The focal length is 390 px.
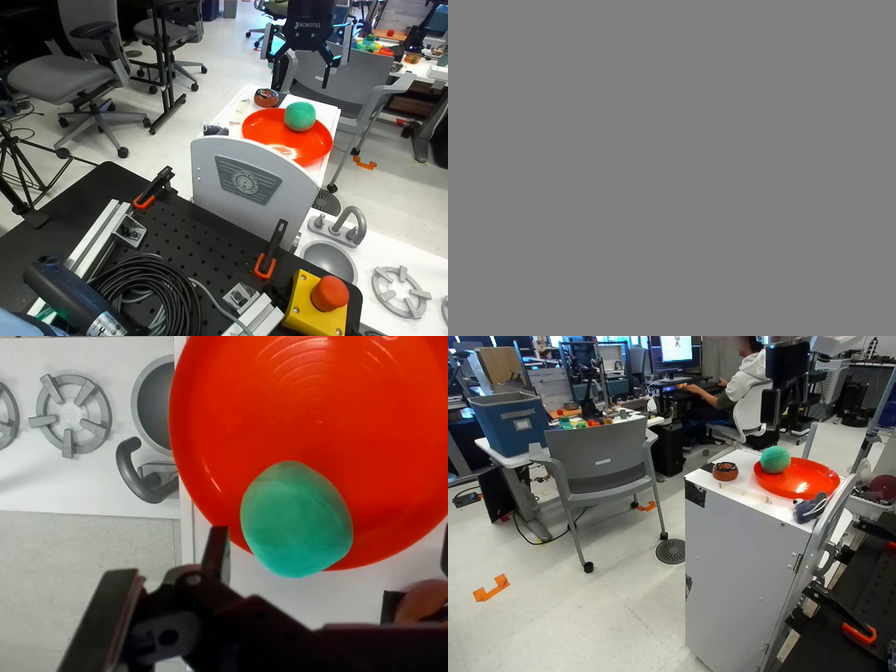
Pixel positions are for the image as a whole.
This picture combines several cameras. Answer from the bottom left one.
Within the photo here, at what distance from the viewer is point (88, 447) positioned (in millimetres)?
689

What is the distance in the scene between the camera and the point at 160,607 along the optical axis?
4.48 inches

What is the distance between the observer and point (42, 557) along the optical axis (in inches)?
51.58

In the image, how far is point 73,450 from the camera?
0.691 meters

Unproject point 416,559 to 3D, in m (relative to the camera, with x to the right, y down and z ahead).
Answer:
(0.125, 0.037, 0.245)

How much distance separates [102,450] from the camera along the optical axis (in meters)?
0.687

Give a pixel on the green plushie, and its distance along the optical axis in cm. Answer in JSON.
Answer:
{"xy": [296, 520], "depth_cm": 19.3}

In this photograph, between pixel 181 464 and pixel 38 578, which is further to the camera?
pixel 38 578

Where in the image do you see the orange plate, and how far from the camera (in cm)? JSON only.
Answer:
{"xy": [369, 426], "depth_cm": 23.1}

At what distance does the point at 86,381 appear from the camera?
648mm

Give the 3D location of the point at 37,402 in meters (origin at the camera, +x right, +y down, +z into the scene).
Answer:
(-0.305, -0.168, 0.683)

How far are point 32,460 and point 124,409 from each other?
0.635 feet

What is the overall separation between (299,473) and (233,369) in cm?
8.5

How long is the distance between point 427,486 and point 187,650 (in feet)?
0.584

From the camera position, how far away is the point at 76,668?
0.086 meters

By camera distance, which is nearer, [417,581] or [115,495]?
[417,581]

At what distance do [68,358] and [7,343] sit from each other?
0.106 meters

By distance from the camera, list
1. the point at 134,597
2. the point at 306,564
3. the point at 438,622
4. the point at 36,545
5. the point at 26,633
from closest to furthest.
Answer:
the point at 134,597 < the point at 306,564 < the point at 438,622 < the point at 36,545 < the point at 26,633

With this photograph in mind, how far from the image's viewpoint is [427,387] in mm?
214
